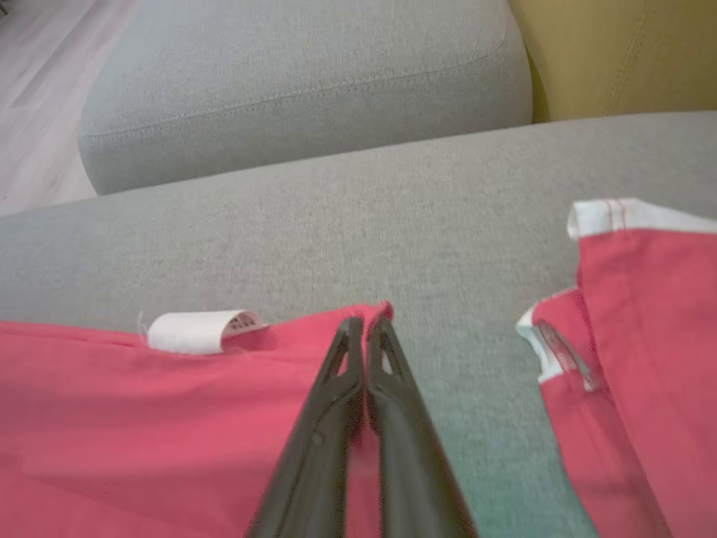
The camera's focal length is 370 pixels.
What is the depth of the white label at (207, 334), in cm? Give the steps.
Actual span ~ 2.0 cm
Edge pixels: (206, 311), (208, 354)
Span in pixels = sqrt((208 - 206)**2 + (354 - 311)**2) = 43 px
Distance = focal length * actual span / span in pixels = 370 * 2.0 / 43 = 17.2 cm
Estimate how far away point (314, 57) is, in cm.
37.4
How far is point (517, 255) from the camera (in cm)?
18.7
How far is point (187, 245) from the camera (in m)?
0.232
